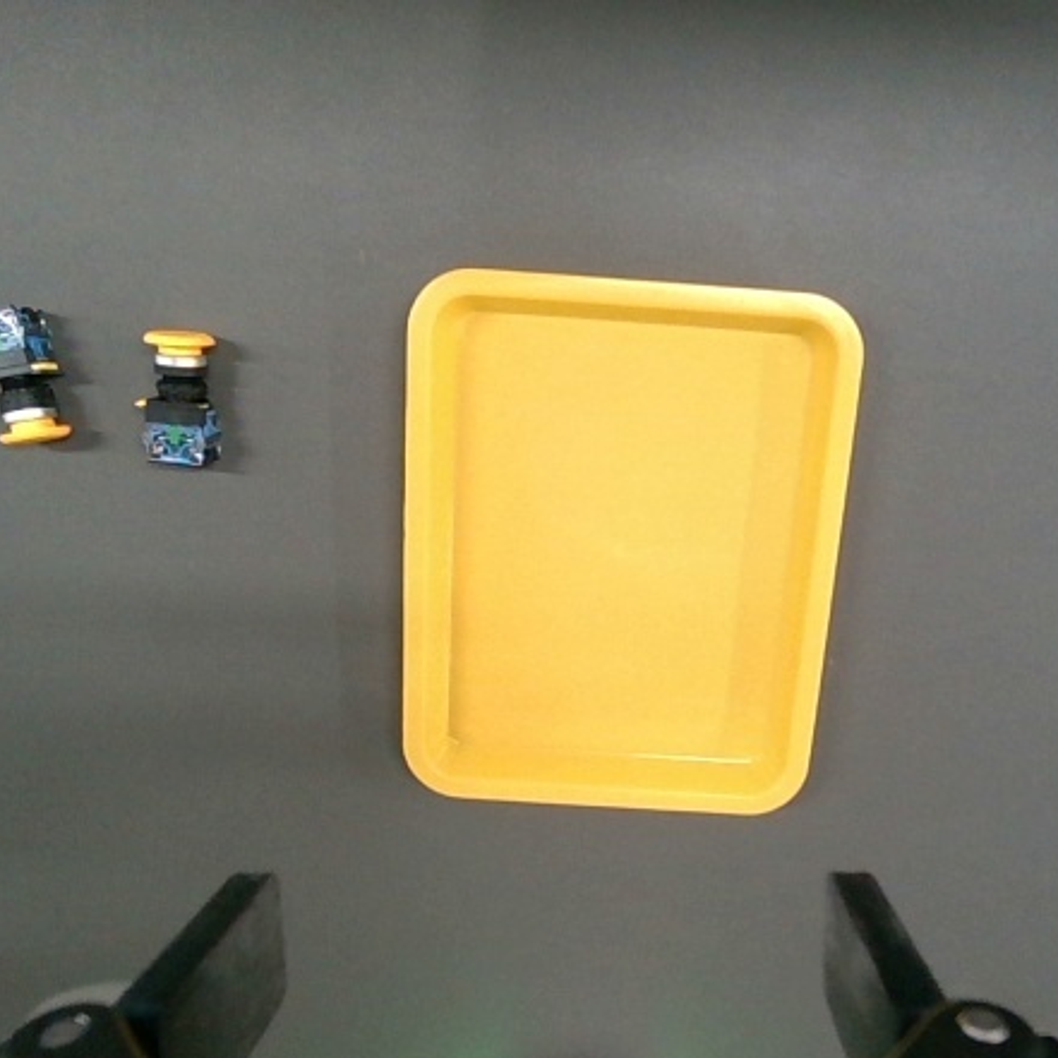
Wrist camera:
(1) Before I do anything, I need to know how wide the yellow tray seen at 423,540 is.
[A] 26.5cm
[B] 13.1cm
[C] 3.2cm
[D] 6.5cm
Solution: A
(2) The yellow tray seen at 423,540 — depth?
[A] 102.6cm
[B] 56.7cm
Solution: B
